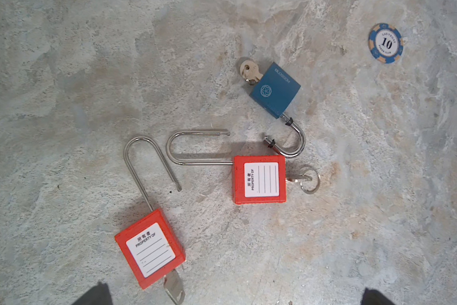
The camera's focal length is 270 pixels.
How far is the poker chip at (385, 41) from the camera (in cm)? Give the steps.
Actual size ≈ 4.1 cm
Edges: (384, 23), (387, 63)
Size in pixels = √((387 − 384)² + (63 − 23)²) = 40 px
Distance from the camera = focal length × actual size / size in pixels = 270 × 4.1 / 40 = 27.7 cm
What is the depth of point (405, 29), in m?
0.292
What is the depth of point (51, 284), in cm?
21.3
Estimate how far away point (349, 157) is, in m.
0.267
